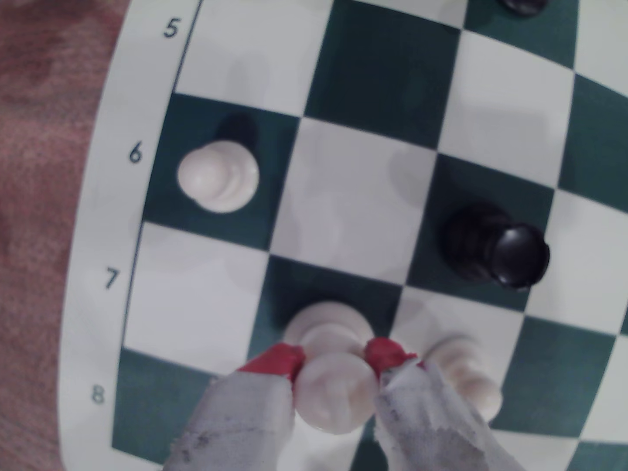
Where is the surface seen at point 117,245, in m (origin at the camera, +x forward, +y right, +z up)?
(0.143, -0.055, -0.003)

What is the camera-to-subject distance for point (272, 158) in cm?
14.1

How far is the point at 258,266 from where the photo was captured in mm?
143

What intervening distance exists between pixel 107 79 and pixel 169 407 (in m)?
0.098

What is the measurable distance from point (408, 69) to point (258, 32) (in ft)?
0.138

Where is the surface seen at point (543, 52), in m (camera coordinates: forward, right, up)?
(0.137, 0.067, 0.055)

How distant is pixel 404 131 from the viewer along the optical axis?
139mm

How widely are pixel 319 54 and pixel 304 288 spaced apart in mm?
63

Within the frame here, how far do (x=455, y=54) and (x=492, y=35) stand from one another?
0.014 m

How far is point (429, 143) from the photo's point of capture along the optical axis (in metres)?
0.140

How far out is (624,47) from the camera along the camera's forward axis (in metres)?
0.136

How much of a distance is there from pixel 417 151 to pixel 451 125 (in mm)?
12

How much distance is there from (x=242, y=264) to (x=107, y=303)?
4.2 cm

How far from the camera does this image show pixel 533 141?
139mm

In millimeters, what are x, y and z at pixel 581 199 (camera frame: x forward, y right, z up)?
(140, 78, 11)

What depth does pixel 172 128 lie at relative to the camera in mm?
140

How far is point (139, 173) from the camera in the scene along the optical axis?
141 millimetres

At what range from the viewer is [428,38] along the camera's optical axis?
137mm
